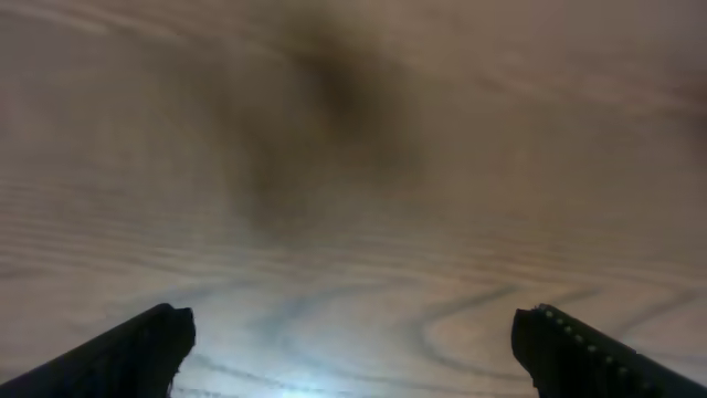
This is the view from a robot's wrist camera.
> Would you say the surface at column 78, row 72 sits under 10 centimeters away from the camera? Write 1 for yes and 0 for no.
0
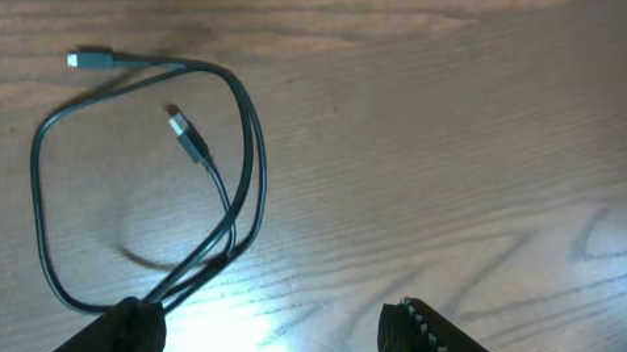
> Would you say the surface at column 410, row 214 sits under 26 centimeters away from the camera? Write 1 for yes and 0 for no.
0
